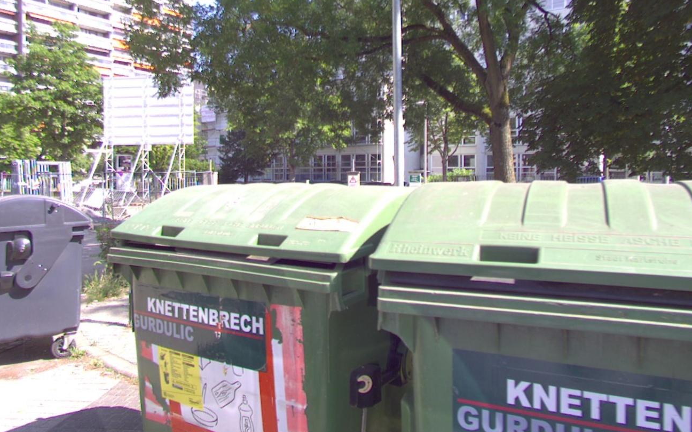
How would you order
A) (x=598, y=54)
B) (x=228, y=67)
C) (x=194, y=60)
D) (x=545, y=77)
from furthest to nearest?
(x=545, y=77) → (x=598, y=54) → (x=228, y=67) → (x=194, y=60)

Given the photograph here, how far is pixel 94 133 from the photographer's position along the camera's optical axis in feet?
103

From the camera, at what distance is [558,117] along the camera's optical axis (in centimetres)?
1585

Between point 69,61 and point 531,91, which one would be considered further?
point 69,61

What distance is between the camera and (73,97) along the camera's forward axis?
31.0 m

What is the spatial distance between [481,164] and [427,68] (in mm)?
14386

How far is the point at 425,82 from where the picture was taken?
59.2ft

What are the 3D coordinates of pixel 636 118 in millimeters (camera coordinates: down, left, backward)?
(-2964, -8960, -16548)

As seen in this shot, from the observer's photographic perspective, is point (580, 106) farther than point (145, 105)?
No

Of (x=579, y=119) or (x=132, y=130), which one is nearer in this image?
(x=579, y=119)

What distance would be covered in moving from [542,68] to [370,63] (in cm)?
871

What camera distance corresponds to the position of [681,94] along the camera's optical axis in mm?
12934

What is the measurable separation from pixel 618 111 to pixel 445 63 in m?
4.81

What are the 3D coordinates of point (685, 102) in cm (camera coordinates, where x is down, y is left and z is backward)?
(-264, -806, -1272)

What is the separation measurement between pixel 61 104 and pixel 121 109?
19.3 feet

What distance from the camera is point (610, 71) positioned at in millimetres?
14872

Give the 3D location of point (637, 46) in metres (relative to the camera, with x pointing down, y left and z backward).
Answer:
(-4.77, -8.37, -15.27)

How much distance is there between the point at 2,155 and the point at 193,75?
167 feet

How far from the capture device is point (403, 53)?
597 centimetres

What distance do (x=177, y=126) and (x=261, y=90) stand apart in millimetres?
16383

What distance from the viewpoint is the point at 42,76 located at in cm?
3309

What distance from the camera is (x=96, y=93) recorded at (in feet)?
103

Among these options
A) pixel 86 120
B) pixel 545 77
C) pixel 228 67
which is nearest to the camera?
pixel 228 67
